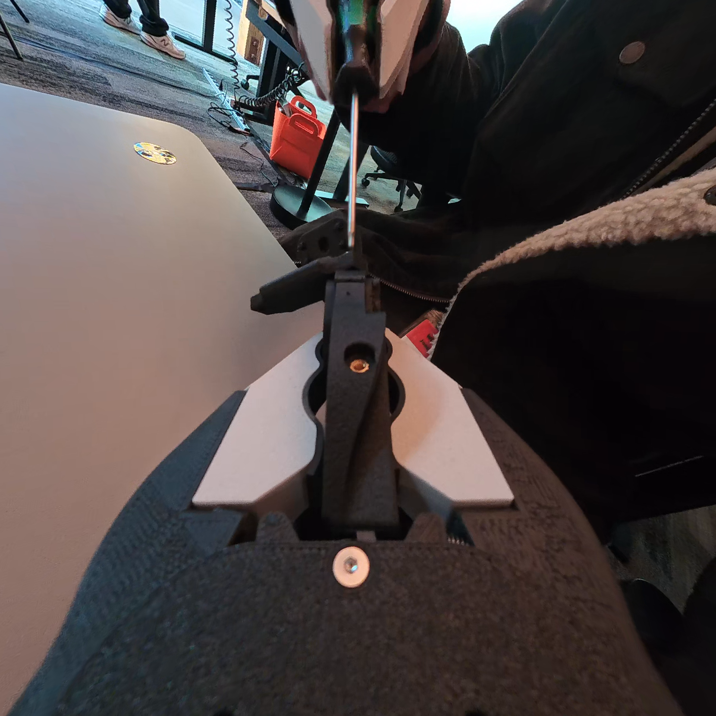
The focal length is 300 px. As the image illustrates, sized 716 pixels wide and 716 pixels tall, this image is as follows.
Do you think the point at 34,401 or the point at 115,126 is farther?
the point at 115,126

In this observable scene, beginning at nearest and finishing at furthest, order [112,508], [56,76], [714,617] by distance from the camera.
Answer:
[112,508]
[714,617]
[56,76]

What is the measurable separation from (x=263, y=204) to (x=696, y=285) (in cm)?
184.2

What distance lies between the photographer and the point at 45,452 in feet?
0.43

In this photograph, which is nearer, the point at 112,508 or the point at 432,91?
the point at 112,508

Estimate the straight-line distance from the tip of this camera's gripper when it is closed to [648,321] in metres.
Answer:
0.21

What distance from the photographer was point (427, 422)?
0.08m

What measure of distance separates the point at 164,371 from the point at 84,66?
2637 mm

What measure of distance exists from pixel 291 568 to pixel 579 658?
0.139 ft

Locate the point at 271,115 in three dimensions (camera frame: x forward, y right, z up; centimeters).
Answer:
(241.5, -69.7, 194.7)

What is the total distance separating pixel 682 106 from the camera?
0.690ft

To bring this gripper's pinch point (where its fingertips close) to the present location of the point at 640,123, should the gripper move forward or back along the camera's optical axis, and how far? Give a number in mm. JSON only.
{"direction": "forward", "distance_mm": 75}

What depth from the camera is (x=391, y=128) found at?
30.8 cm

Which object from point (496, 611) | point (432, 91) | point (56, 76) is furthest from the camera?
point (56, 76)

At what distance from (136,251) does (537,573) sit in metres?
0.28

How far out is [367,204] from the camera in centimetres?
233.6

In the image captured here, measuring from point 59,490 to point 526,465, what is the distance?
17.8cm

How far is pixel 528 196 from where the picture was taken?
0.29 meters

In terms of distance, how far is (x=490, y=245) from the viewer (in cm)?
32.6

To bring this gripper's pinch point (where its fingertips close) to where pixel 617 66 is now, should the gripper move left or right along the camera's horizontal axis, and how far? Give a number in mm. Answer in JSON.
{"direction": "right", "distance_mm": 195}

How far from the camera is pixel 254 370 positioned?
8.01 inches

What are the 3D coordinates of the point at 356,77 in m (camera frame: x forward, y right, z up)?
(0.124, -0.001, 0.116)

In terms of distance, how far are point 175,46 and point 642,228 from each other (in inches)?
141.51

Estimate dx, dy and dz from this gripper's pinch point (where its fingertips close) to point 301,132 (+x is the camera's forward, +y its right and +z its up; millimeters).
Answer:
(1728, -351, 1395)

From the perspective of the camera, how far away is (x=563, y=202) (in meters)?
0.28

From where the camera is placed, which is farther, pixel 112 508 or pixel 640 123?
pixel 640 123

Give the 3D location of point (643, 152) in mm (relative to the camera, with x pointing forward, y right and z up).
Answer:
(232, 220, 159)
